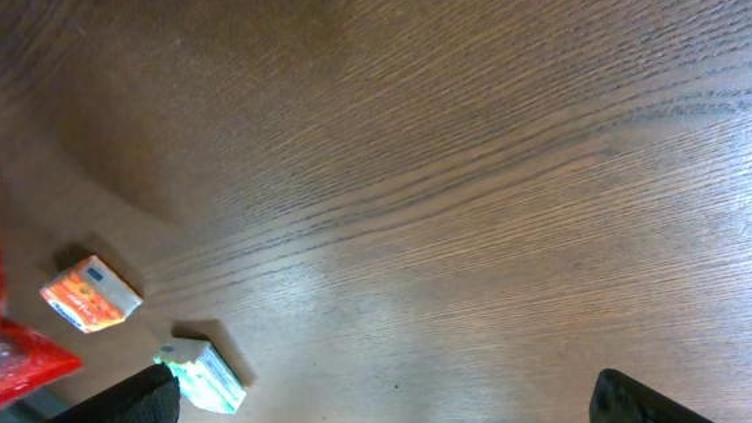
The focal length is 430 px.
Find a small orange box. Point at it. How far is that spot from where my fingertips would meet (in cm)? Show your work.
Where the fingertips would meet: at (381, 390), depth ≈ 9.5 cm
Small orange box: at (88, 294), depth ≈ 33.2 cm
Ahead = object depth - fingertip depth = 33.2 - 9.5 = 23.7 cm
Right of the fingertips ≈ -22.7 cm
Down from the fingertips ≈ 1.4 cm
Distance = √(ahead² + right² + down²) = √(23.7² + (-22.7)² + 1.4²) = 32.8 cm
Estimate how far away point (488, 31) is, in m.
0.167
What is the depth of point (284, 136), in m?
0.224
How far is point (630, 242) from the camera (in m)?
0.204
